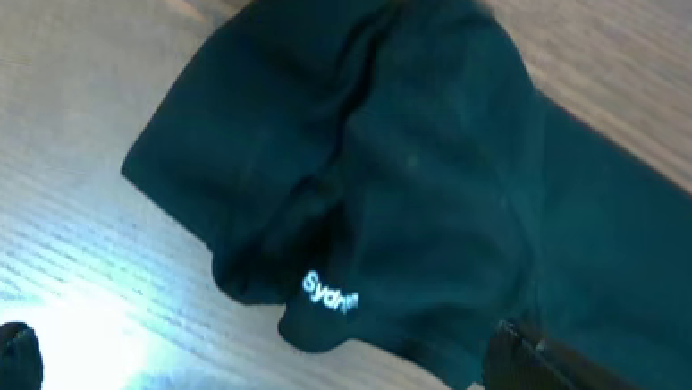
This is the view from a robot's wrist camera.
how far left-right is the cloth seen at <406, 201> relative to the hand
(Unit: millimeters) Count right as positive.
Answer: 81
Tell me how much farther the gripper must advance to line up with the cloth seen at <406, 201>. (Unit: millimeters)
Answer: 213
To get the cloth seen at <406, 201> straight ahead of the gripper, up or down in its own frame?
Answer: down
